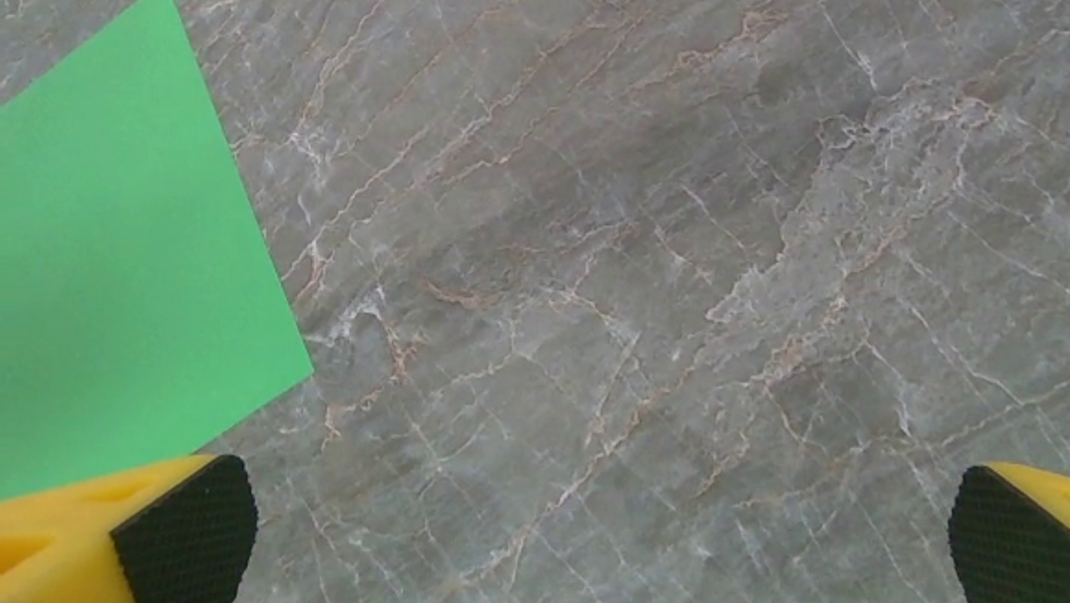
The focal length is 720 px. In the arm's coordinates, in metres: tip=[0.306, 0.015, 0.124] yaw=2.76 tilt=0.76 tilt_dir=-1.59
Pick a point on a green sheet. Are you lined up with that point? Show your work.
Green sheet: pixel (150, 332)
Where the gripper would land if lowered straight down: (733, 443)
Error right in the image ≈ -0.212 m
Error up in the image ≈ 0.037 m
Image right, in the arm's axes = (cos(yaw), sin(yaw)) = (cos(2.76), sin(2.76)) = (-0.928, 0.372)
Image up, in the arm's axes = (-sin(yaw), cos(yaw)) = (-0.372, -0.928)
Move = error right * image right + error up * image up = -0.212 * (-0.928, 0.372) + 0.037 * (-0.372, -0.928) = (0.183, -0.113) m
Goal = tip + move = (0.306, 0.015) + (0.183, -0.113) = (0.489, -0.098) m
Distance to move = sqrt(0.183^2 + (-0.113)^2) = 0.215 m
Lined up (within 0.02 m)? 0.215 >= 0.02, so no
